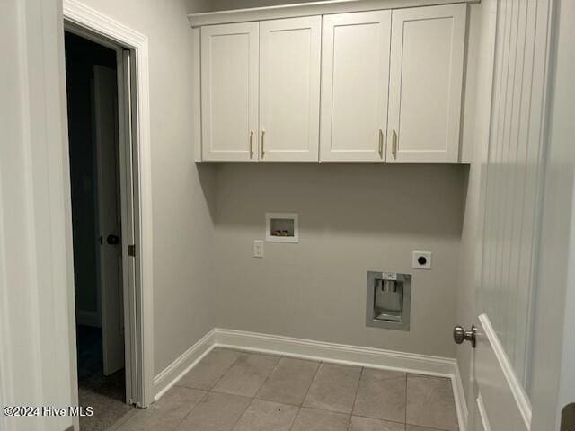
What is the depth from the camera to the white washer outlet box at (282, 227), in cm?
313.3
